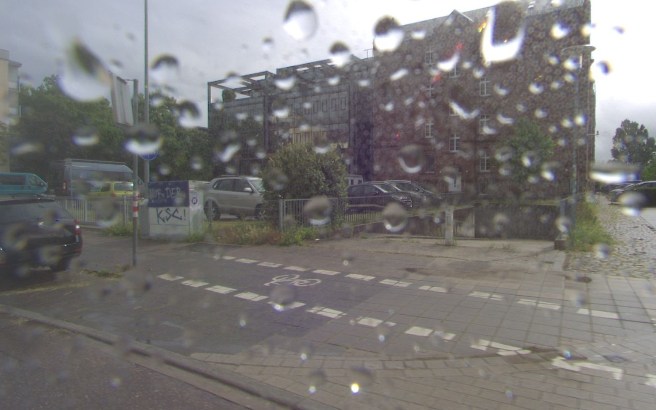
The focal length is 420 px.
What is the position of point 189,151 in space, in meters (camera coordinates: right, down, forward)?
(-20.86, -7.83, 64.45)

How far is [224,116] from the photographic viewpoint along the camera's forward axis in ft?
209

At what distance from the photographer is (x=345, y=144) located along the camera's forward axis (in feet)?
170

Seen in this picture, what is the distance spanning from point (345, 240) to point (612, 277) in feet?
21.9

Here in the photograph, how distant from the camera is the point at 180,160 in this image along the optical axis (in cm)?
5580

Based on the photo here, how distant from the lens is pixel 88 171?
2403 cm

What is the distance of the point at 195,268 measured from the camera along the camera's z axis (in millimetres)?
8101

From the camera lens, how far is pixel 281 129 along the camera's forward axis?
5726cm

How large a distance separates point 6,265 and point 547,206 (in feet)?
99.9

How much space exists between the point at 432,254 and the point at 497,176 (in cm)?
3655

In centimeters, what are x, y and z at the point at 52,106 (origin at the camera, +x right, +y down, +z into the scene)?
(-3341, -1161, 5250)

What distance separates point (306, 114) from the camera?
54.8 metres

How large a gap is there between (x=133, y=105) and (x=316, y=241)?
544 cm

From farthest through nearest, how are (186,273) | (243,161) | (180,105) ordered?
(180,105), (243,161), (186,273)

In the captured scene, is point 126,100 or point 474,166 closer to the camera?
point 126,100

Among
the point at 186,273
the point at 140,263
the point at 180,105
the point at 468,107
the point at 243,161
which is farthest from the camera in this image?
the point at 180,105

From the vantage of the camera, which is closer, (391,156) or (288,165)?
(288,165)

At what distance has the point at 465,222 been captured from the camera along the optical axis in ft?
82.1

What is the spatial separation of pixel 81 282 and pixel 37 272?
1825mm

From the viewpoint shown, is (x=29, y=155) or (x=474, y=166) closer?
(x=474, y=166)

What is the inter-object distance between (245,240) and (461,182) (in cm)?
3698

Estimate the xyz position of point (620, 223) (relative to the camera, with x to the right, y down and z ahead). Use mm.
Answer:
(12188, 734, 16755)

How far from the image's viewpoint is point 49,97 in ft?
168
